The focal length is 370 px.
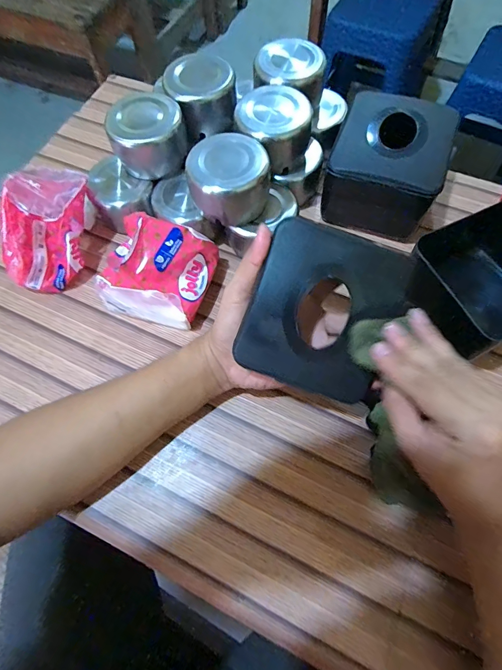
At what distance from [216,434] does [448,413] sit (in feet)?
0.67

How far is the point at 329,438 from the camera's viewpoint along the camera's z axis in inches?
13.50

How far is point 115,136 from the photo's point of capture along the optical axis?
387mm

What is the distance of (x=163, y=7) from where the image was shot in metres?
1.48

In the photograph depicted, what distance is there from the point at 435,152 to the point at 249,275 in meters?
0.24

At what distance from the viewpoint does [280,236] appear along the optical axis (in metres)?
0.29

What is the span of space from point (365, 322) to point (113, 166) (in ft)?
1.10

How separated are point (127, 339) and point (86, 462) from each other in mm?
138

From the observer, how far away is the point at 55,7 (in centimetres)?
111.7

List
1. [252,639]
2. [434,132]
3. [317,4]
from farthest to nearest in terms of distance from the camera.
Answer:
[317,4]
[252,639]
[434,132]

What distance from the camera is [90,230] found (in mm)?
449

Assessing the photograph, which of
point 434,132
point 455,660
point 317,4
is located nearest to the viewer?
point 455,660

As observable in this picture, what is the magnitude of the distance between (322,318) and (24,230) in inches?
12.65

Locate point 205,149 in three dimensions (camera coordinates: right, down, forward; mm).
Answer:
(-45, -180, 355)

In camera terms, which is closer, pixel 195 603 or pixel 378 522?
pixel 378 522

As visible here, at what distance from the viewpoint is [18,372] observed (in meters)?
0.39

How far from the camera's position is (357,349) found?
0.894 ft

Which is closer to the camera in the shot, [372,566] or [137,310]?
[372,566]

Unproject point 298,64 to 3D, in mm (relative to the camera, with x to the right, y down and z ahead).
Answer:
(54, -306, 414)

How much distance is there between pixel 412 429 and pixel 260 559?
0.552 feet

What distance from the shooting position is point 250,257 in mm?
291

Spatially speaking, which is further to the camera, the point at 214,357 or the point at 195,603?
the point at 195,603

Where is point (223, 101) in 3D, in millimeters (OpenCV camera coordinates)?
(-32, -268, 419)
